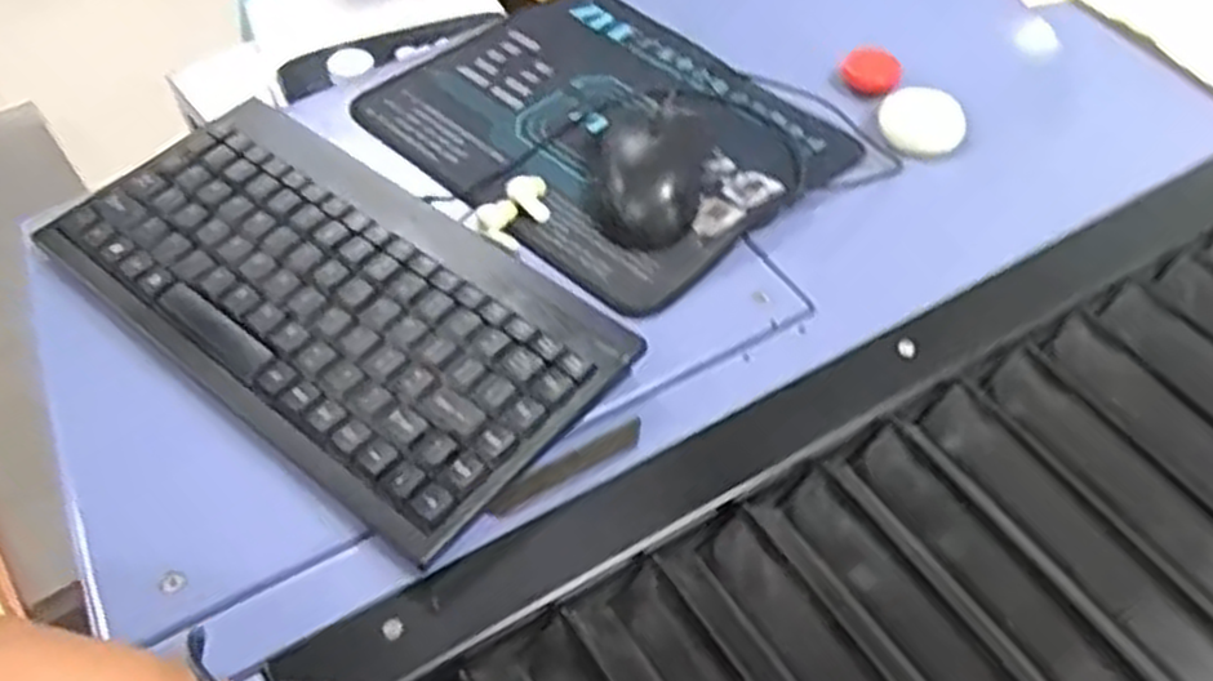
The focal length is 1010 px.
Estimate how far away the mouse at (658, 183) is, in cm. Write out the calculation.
Edge pixels: (663, 99), (663, 249)
True size ≈ 8.4 cm
Size in the image = 249 − 99 = 150 px
Depth = focal length × true size ÷ size in the image = 1010 × 8.4 ÷ 150 = 56.6 cm
